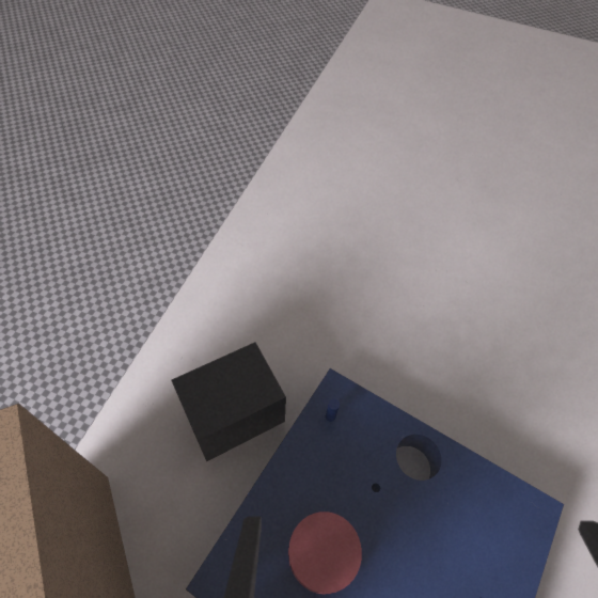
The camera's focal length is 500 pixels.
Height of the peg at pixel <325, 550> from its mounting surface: 15 mm
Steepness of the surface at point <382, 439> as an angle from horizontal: 0°
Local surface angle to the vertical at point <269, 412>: 0°
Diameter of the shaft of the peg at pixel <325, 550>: 50 mm
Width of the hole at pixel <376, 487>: 7 mm
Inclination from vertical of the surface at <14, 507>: 90°
